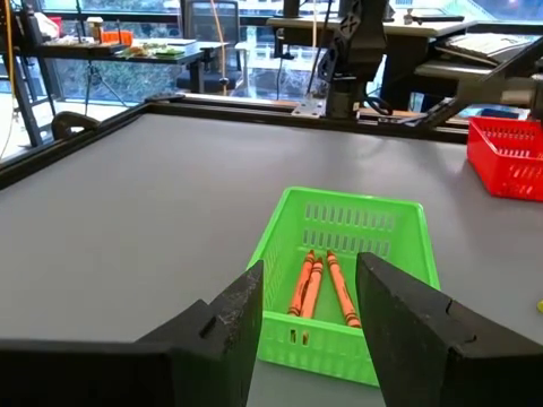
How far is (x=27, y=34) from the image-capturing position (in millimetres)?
1941

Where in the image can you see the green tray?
[350, 277]

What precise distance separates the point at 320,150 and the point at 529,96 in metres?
0.287

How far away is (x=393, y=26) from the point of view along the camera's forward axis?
852 millimetres

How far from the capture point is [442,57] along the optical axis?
91.9 cm

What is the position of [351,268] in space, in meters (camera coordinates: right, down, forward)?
(0.067, 0.055, 0.310)

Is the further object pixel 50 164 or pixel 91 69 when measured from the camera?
pixel 91 69

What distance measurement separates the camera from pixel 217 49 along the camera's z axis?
2303 millimetres

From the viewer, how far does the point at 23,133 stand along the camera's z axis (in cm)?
296.7

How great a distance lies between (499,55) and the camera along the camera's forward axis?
84.1 cm

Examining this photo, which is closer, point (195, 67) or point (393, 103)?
point (393, 103)

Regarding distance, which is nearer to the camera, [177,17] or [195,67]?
[195,67]

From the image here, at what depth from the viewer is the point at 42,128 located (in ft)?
9.387

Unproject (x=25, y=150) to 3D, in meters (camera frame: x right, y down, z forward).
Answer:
(-1.824, -0.389, 2.676)

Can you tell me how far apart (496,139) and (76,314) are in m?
0.567

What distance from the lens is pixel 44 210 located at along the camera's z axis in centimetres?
38.6

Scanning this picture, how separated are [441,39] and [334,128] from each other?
22.41 inches

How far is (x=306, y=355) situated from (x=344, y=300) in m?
0.066
